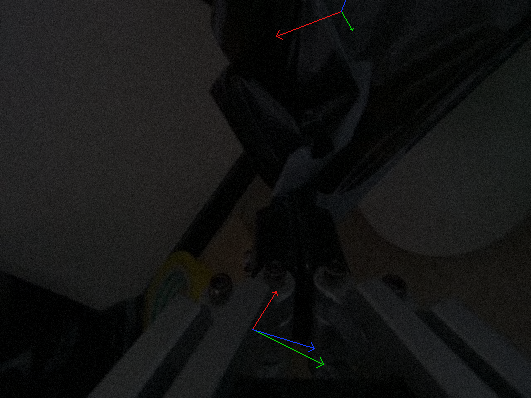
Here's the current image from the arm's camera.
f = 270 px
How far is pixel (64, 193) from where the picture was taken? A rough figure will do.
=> That's 15 inches.
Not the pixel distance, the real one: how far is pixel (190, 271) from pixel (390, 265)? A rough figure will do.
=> Somewhere around 11 inches.
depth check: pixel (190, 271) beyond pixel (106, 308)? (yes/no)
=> No.
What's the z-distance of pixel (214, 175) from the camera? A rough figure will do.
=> 19 inches, roughly.
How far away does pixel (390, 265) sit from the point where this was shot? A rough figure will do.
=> That's 13 inches.
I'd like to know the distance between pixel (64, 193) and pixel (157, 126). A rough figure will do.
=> Approximately 6 inches.
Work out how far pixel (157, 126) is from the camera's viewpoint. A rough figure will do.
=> It's 16 inches away.
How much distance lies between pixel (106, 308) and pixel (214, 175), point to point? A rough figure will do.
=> Roughly 11 inches in a straight line.
